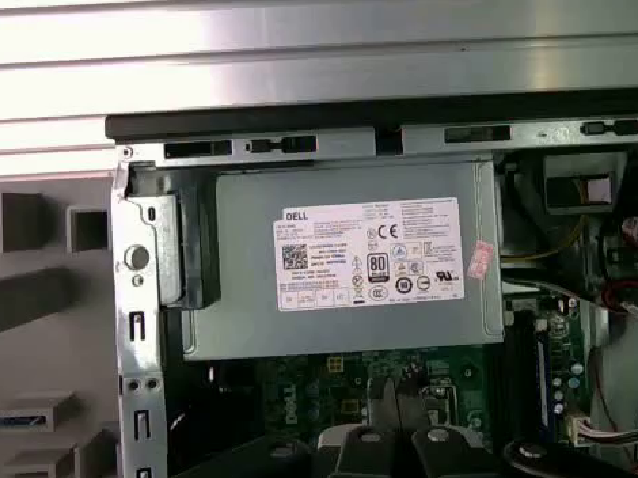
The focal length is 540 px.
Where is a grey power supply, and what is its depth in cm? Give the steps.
Pixel: (345, 255)
Edge pixels: (221, 264), (488, 248)
Span in the image = √((488 − 221)² + (264 − 248)²) = 267 px
Actual span ≈ 11.1 cm
Distance from the camera = focal length × actual span / span in the image = 540 × 11.1 / 267 = 22.4 cm
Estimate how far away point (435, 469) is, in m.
0.10
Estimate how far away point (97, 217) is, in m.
0.35
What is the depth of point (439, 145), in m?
0.22
